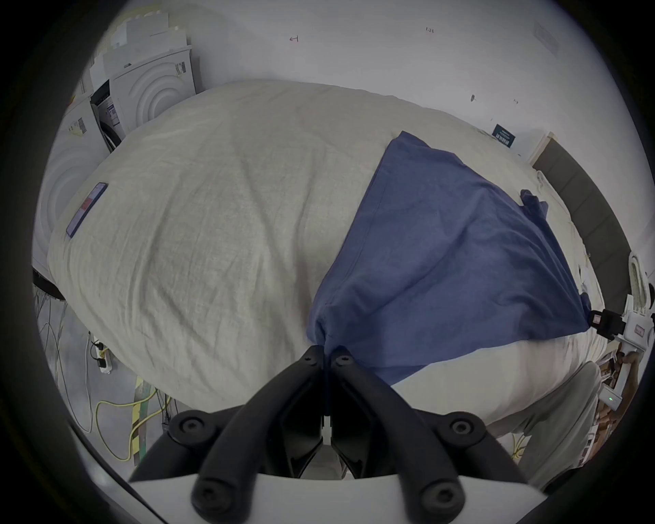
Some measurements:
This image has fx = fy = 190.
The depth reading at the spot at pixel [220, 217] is 213 millimeters.
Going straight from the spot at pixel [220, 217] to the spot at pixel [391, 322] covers 227 millimeters.
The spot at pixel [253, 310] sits 167 millimeters from the camera.
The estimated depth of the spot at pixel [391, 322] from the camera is 171 millimeters.
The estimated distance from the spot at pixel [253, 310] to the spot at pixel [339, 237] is 120 millimeters.
